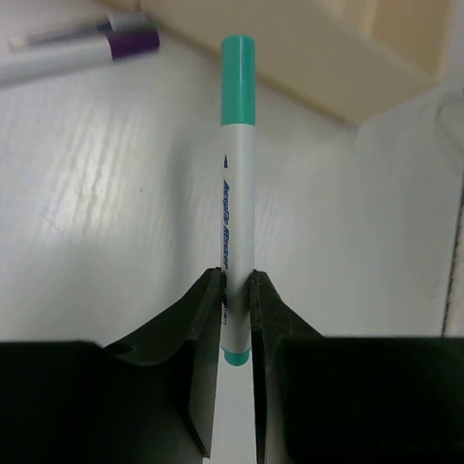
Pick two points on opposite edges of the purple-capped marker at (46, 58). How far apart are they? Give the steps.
True size ≈ 1.4 cm
Endpoints: (45, 49), (50, 75)
Apparent size = √((50 - 45)² + (75 - 49)²) = 26 px
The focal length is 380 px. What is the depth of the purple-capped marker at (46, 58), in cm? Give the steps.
Depth = focal length · true size / apparent size = 380 · 1.4 / 26 = 20.5 cm
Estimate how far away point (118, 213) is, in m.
0.22
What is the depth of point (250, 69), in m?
0.14
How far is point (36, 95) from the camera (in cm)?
20.5
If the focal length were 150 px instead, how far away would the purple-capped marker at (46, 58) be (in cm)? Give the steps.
Depth = focal length · true size / apparent size = 150 · 1.4 / 26 = 8.1 cm
